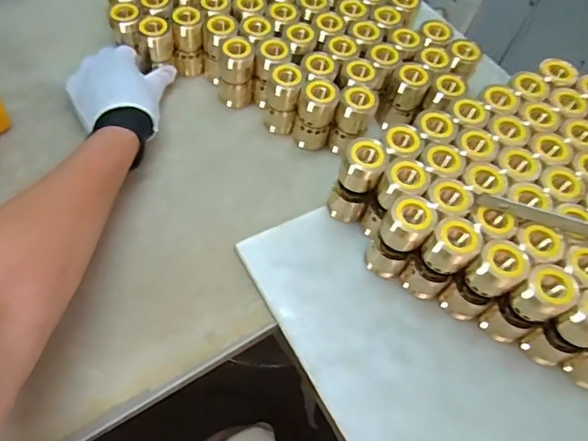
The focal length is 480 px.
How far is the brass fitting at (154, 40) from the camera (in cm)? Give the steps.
Edge pixels: (155, 15), (155, 65)
Physical span ~ 5.9 cm
Span in pixels = 65 - 15 = 50 px
Distance = focal length * physical span / span in pixels = 480 * 5.9 / 50 = 56.6 cm
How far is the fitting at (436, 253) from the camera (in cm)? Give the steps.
Edge pixels: (471, 222), (416, 297)
Physical span ~ 8.7 cm
Span in pixels = sqrt((471 - 416)**2 + (297 - 222)**2) = 93 px
Distance = focal length * physical span / span in pixels = 480 * 8.7 / 93 = 44.9 cm
